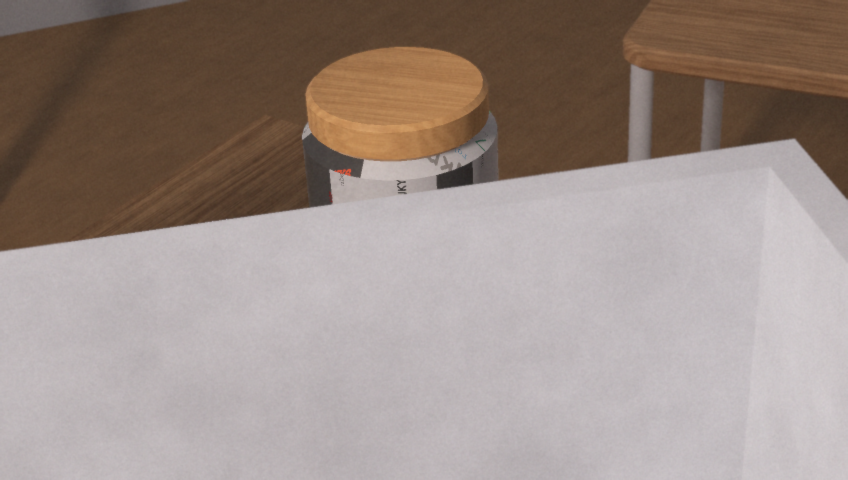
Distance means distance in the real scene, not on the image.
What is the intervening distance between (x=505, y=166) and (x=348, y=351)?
212.5 cm

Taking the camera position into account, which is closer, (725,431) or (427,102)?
(725,431)

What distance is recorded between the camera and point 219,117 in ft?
8.734

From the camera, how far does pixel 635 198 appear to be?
346 mm

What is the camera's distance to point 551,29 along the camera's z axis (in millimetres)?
2906

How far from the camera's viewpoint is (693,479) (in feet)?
1.302

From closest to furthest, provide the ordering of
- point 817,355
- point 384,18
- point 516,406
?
1. point 817,355
2. point 516,406
3. point 384,18

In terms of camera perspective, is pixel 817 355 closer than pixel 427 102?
Yes

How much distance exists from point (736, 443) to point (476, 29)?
101.25 inches

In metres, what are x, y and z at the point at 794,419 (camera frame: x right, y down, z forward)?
(0.088, 0.043, 0.356)

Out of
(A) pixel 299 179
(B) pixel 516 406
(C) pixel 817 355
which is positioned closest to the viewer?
(C) pixel 817 355

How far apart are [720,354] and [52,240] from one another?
2.070 meters

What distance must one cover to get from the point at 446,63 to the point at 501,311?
0.784 feet

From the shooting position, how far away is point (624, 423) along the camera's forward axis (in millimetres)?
382

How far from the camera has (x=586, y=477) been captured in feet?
1.276

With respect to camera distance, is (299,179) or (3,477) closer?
(3,477)

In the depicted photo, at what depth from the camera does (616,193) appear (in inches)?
13.55

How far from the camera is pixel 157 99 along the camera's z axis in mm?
2733

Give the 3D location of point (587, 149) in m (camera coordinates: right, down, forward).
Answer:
(0.273, -0.151, 2.502)

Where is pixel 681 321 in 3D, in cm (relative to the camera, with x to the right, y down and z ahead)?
(6.3, 2.0, 36.8)

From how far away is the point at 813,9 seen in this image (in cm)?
183.5

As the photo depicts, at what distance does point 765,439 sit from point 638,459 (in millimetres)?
33
